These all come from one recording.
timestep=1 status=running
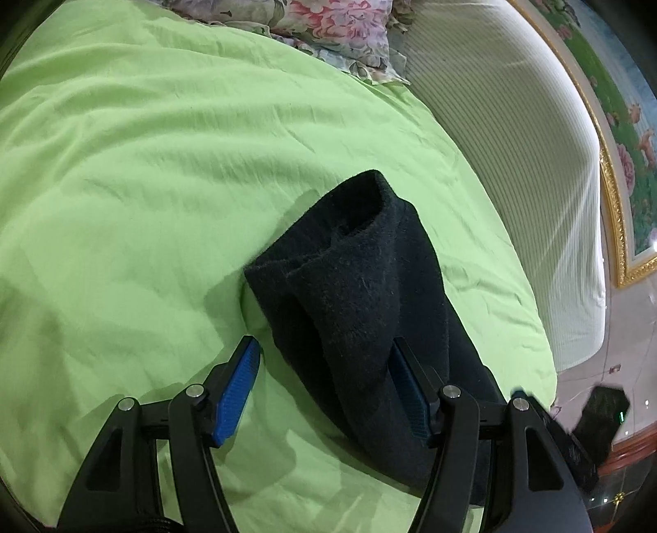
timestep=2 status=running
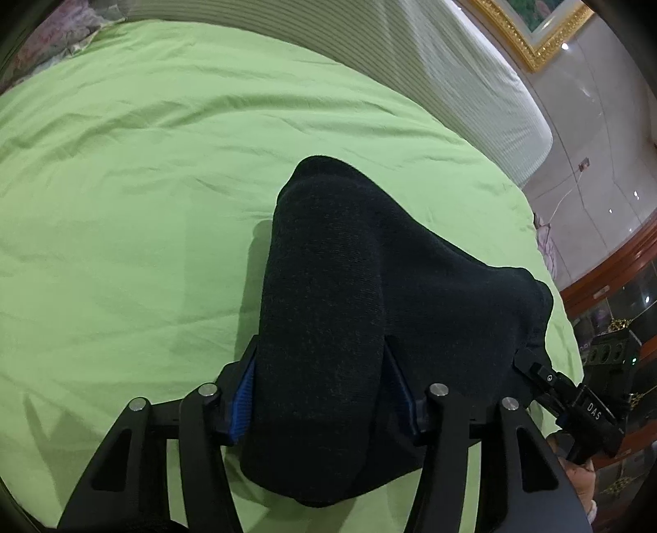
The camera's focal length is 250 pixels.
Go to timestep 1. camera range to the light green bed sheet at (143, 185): 0.097m.
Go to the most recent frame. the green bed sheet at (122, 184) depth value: 0.117m.
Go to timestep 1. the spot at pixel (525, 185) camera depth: 0.387m.
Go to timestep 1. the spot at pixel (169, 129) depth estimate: 0.107m.
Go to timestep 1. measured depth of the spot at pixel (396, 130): 0.279m.
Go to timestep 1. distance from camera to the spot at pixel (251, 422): 0.109m.
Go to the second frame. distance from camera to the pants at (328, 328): 0.094m.
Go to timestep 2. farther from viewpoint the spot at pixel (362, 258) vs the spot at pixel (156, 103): The spot at pixel (156, 103).
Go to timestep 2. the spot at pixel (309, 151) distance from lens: 0.209m.
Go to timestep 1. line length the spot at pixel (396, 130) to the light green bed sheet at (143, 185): 0.294m.
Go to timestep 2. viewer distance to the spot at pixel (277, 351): 0.094m.
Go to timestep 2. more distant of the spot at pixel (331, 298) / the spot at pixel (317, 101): The spot at pixel (317, 101).
